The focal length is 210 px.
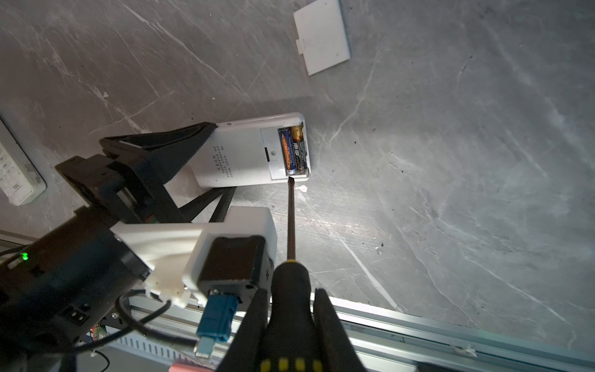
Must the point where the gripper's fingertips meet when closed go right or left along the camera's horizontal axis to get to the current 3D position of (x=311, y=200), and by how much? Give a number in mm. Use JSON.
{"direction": "right", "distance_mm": 23}

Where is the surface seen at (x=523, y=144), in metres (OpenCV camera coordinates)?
(0.196, -0.028, 0.176)

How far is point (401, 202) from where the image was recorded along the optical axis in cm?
20.6

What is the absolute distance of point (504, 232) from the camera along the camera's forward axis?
0.20m

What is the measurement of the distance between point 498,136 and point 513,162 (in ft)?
0.09

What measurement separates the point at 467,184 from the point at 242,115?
0.22 m

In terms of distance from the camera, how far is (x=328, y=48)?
182mm

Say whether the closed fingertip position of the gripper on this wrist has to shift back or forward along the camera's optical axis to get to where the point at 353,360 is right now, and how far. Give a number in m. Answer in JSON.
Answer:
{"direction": "back", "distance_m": 0.036}

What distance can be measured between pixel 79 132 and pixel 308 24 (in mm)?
301

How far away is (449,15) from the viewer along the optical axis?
0.541ft

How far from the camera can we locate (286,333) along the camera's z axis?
6.9 centimetres

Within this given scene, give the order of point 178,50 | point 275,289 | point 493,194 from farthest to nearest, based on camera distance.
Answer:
point 178,50 > point 493,194 > point 275,289

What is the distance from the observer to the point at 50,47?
0.788 ft

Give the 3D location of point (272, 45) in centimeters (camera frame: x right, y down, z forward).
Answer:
(-1.7, -11.7, 19.5)

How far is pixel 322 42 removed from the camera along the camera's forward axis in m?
0.18

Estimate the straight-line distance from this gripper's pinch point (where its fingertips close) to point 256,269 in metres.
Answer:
0.02

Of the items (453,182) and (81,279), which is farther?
(453,182)

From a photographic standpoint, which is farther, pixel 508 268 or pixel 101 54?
pixel 101 54

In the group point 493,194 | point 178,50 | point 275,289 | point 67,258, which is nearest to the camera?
point 275,289

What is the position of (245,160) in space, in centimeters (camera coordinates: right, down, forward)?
(-4.4, -1.8, 20.5)

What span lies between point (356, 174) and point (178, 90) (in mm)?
204

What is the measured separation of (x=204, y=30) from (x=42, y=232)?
1.270 ft

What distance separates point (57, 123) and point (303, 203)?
1.069ft

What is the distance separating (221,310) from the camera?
0.313ft

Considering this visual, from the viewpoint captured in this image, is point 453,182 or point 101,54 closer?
point 453,182

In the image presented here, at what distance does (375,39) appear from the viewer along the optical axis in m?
0.18

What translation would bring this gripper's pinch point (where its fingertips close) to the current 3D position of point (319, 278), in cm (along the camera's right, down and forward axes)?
(3.4, 5.8, 15.2)
